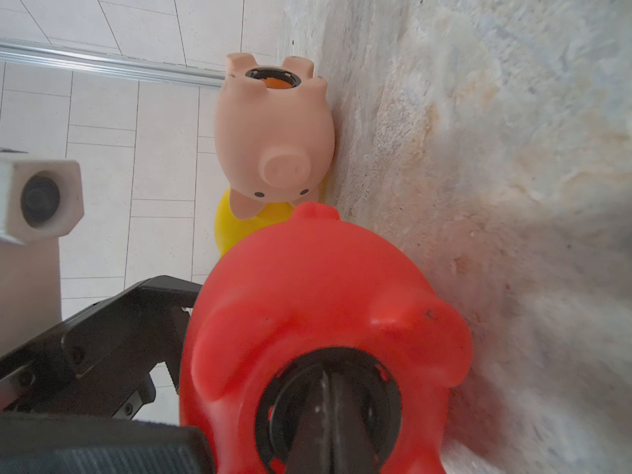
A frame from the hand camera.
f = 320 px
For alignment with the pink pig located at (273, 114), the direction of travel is left.
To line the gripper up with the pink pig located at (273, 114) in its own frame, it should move 43 millimetres to the left and 42 millimetres up.
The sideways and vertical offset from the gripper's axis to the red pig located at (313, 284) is 5 millimetres to the left and 31 millimetres up.
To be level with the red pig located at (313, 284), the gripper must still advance 7 millimetres.
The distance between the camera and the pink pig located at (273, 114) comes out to 232 millimetres.
